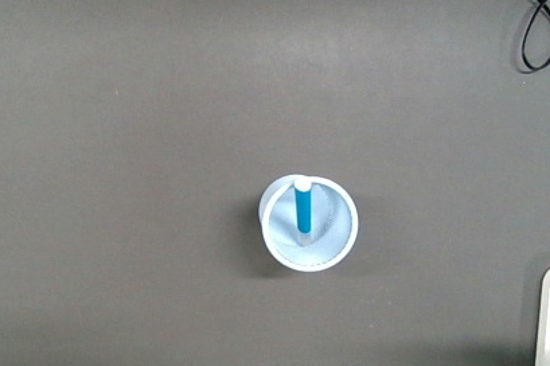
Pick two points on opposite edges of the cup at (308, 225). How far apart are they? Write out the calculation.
Real span: about 9.5 cm
Edge pixels: (308, 176), (308, 272)
Apparent span = 272 - 176 = 96 px
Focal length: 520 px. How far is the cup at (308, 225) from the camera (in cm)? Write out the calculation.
Depth = focal length * real span / apparent span = 520 * 9.5 / 96 = 51.5 cm
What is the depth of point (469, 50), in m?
0.574
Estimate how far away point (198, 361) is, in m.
0.601
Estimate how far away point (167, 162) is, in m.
0.578
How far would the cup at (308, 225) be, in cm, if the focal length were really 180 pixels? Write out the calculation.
Depth = focal length * real span / apparent span = 180 * 9.5 / 96 = 17.8 cm
